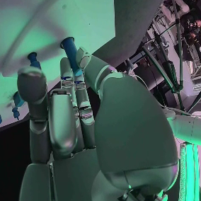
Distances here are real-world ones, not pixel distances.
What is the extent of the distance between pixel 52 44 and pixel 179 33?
2.254 ft

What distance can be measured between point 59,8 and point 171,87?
697mm

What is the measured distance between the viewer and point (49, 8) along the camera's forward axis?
65 mm

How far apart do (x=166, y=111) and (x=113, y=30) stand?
0.39 metres

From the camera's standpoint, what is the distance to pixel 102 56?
283mm

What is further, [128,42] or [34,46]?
[128,42]

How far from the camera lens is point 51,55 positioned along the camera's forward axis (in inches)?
4.94

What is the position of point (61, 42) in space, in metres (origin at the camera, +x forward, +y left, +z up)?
(0.115, 0.055, 0.064)

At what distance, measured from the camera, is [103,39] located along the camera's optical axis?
0.19 meters

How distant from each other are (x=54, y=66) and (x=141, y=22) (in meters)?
0.24

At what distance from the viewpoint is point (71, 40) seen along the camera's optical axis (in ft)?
0.38

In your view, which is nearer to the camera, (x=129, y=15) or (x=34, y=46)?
(x=34, y=46)

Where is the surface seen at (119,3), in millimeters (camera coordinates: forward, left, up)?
(118, -30, 123)

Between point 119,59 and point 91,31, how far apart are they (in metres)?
0.35

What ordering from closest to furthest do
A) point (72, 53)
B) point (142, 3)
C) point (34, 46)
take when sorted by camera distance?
point (34, 46), point (72, 53), point (142, 3)

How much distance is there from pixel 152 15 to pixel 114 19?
15.6 centimetres

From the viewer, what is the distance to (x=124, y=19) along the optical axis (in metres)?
0.17

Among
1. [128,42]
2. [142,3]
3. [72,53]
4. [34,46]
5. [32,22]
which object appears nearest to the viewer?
[32,22]

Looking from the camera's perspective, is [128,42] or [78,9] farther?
[128,42]

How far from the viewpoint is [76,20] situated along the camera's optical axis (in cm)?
10.1

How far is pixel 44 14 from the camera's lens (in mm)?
66

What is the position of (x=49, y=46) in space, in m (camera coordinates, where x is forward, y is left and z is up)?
(0.106, 0.068, 0.056)

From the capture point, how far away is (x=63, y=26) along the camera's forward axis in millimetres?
96
